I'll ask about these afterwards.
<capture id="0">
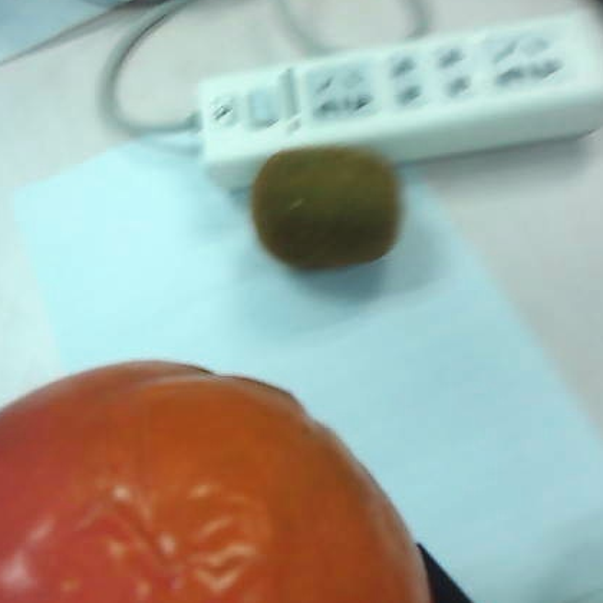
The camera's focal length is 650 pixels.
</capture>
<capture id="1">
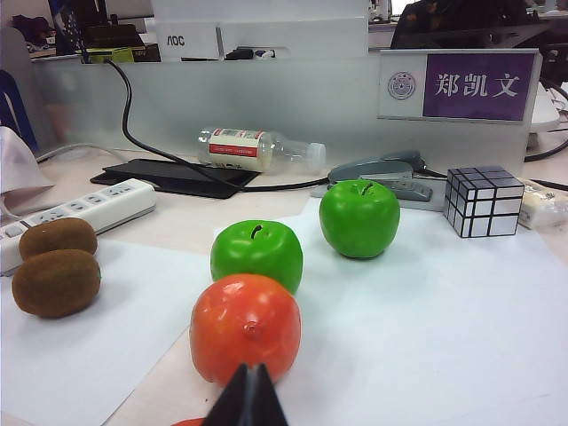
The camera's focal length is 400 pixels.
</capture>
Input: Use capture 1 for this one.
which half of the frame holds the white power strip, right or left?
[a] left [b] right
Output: a
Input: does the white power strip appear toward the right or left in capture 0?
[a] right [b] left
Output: a
